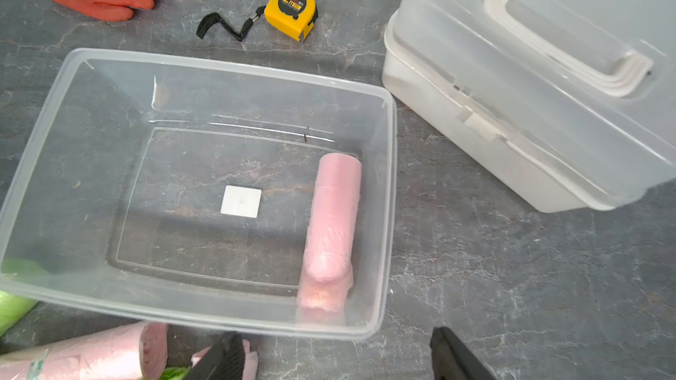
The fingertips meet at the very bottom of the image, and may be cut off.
the handle at (617, 84) lateral offset from the jaws: 0.22m right
left-right and up-down from the gripper's centerline to the storage box at (154, 130): 0.22m left, 0.01m up
the handle at (617, 84) approach-axis distance ahead of gripper: 0.17m
TCP lateral offset to the pink roll at (91, 367): 0.20m left
remaining end effector advance to the storage box at (154, 130): 0.26m
fingers to the pink roll at (91, 367) forward along the tool axis: 0.08m
